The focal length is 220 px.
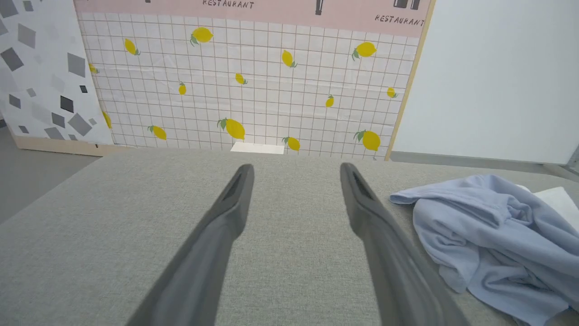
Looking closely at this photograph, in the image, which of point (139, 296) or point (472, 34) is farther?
point (472, 34)

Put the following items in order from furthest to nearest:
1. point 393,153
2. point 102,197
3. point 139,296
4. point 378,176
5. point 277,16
point 393,153, point 277,16, point 378,176, point 102,197, point 139,296

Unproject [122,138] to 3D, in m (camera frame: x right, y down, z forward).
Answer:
(-0.739, -0.073, 0.983)

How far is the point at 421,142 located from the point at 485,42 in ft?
1.631

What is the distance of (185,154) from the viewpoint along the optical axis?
1.405 ft

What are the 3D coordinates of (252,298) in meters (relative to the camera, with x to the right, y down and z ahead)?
(-0.030, 0.127, 0.192)

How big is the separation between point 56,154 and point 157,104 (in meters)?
0.639

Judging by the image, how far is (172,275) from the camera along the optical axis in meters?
0.055

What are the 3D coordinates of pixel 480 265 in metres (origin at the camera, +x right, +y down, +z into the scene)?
(0.192, 0.111, 0.210)

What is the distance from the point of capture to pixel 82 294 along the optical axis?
185mm

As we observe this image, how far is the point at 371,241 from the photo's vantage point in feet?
0.237

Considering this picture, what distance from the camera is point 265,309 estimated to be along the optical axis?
0.184m

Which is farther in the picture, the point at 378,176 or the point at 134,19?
the point at 134,19

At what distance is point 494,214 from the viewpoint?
0.208 m

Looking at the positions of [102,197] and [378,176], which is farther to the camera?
[378,176]

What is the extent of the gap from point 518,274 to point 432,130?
1.066 m

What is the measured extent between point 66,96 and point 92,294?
1097 mm

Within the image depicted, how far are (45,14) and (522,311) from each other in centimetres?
139.3

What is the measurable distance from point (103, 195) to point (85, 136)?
959mm

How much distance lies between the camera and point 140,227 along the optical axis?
25.4 cm

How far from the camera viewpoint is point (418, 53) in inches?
30.39

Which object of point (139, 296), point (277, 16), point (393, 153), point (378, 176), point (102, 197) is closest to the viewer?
point (139, 296)

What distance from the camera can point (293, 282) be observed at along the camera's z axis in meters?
0.206
